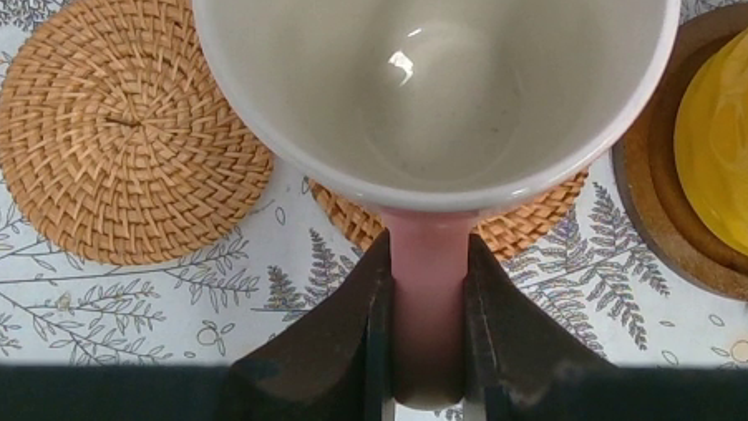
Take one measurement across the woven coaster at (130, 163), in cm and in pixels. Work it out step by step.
Actual size ≈ 9.7 cm
Edges: (56, 13), (183, 254)
Size in the image = √((183 − 56)² + (254 − 13)²) = 272 px
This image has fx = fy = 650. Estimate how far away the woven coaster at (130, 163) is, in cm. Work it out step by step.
Distance = focal length × actual size / size in the image = 650 × 9.7 / 272 = 23.2 cm
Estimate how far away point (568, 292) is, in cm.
23.1
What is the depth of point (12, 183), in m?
0.221
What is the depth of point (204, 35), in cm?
10.3
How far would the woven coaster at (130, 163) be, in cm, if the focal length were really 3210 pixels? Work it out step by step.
Distance = focal length × actual size / size in the image = 3210 × 9.7 / 272 = 114.5 cm
